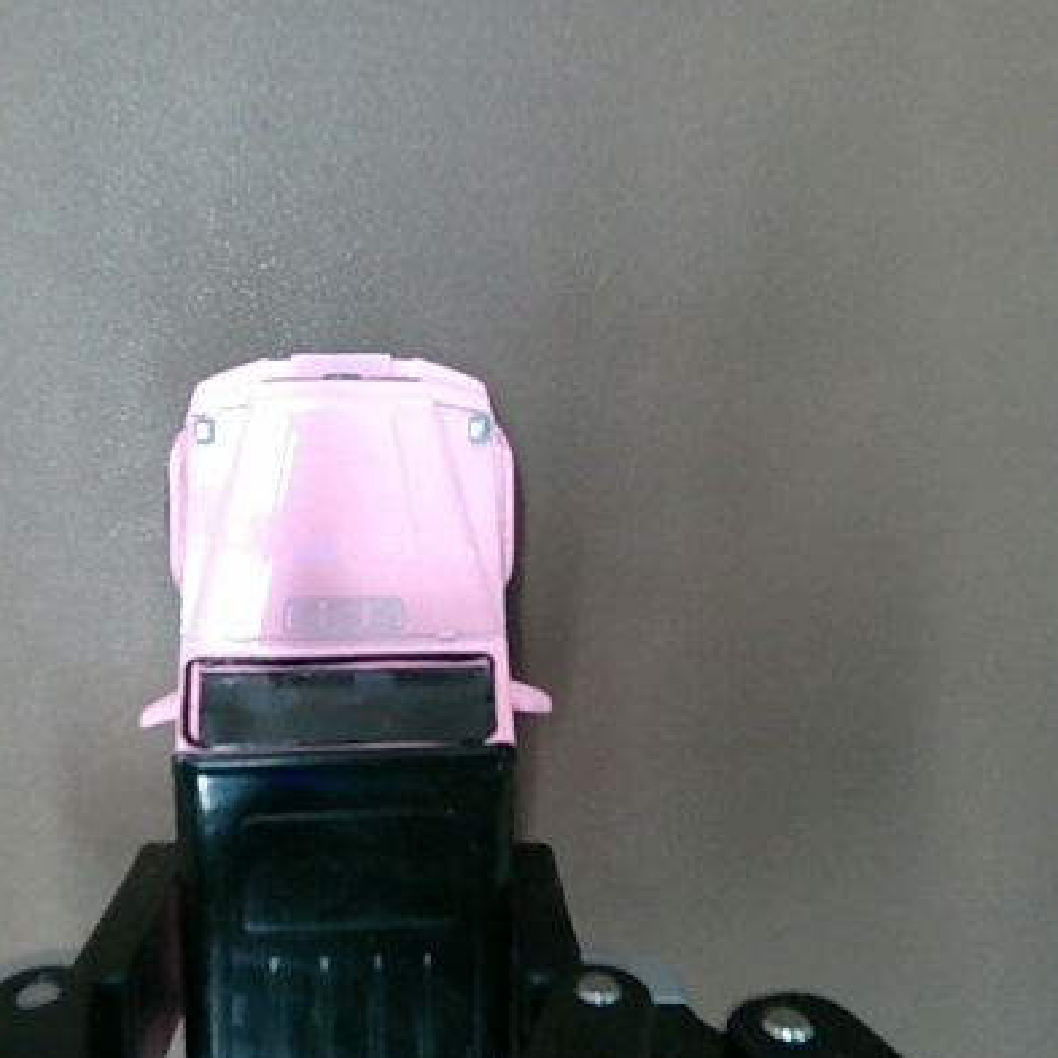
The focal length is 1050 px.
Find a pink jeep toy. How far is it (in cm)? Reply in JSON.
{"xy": [337, 483], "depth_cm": 14.5}
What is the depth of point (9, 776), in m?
0.17
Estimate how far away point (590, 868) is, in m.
0.18
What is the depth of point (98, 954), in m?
0.13
